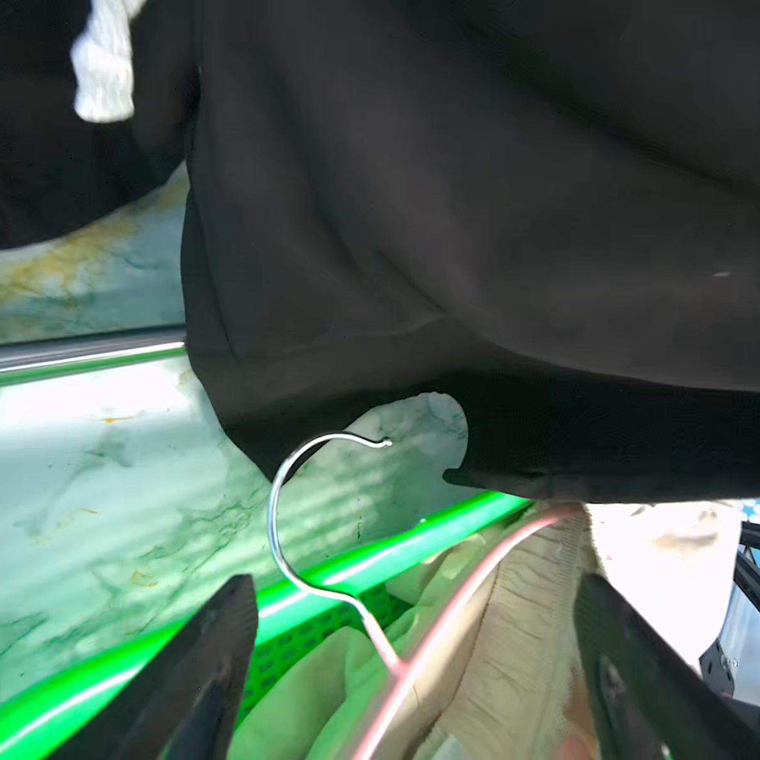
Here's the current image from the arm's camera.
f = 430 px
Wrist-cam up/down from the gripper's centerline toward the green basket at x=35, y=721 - down
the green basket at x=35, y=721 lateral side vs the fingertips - left
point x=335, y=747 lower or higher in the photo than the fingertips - lower
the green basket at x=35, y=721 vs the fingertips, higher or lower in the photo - lower
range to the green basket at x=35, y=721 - 10.4 cm
